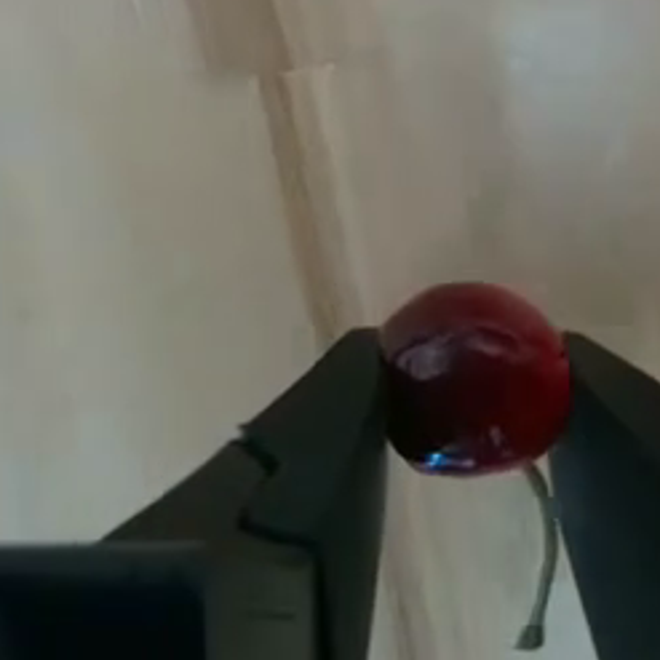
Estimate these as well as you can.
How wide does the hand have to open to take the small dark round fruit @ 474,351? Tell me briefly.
Something like 1.9 centimeters.
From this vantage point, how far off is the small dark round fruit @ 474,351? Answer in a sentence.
The small dark round fruit @ 474,351 sits about 8.9 centimeters away.
